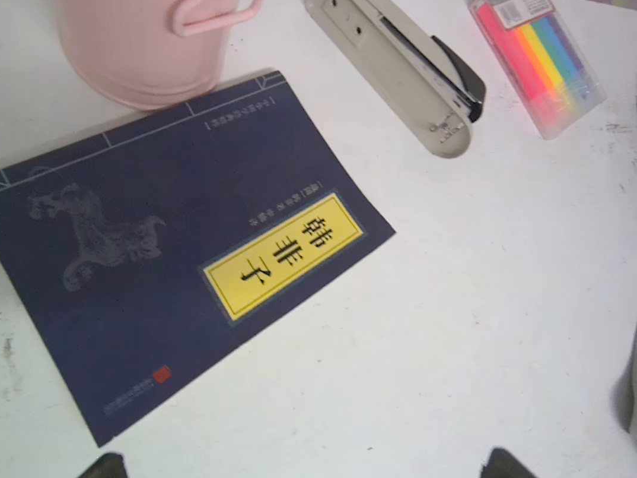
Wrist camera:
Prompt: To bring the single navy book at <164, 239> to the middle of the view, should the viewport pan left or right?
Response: Left

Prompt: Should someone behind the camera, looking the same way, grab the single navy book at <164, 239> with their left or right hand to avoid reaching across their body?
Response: Left

